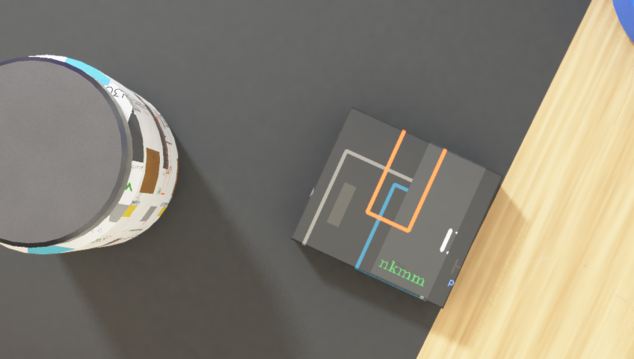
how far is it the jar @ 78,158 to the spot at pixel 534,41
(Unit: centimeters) 26.1 centimeters
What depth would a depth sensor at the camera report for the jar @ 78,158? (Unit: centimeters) 40.7 centimeters
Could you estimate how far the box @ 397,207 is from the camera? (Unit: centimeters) 50.1 centimeters
